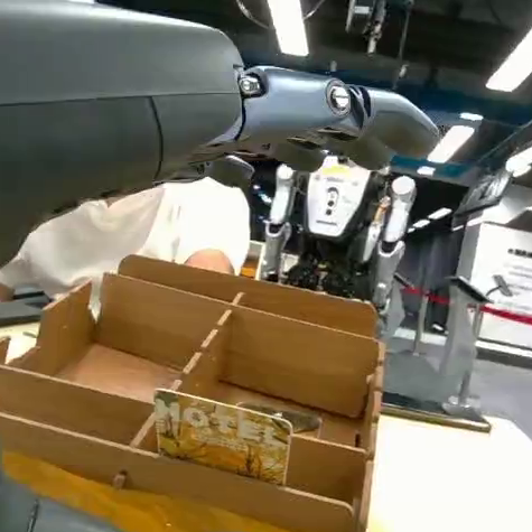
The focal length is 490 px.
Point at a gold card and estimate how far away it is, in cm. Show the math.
Pixel: (223, 435)
Opposite edges: (156, 419), (288, 453)
Size in pixels = sqrt((288 - 156)^2 + (453 - 419)^2) = 136 px
Actual size: about 4.8 cm
Depth = focal length * actual size / size in pixels = 490 * 4.8 / 136 = 17.3 cm
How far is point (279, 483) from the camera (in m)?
0.17
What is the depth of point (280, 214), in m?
2.40
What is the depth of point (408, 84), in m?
4.68
